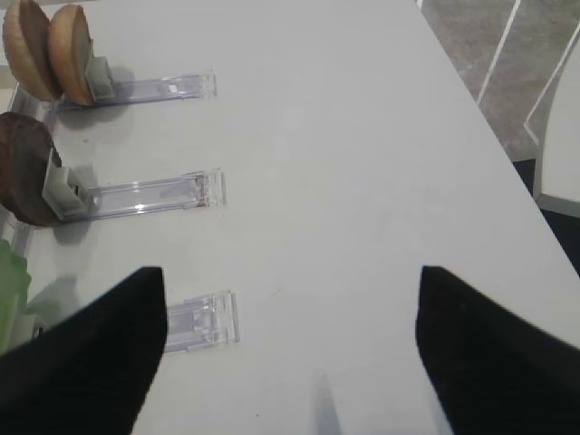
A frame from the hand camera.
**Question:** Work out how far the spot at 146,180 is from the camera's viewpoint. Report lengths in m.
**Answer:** 0.383m.

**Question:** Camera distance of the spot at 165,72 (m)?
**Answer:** 0.481m.

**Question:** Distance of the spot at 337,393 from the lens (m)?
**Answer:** 0.287m.

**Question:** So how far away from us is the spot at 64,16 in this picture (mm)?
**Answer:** 360mm.

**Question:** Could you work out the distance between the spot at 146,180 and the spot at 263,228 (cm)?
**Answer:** 11.3cm.

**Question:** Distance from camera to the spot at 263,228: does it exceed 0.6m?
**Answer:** No.

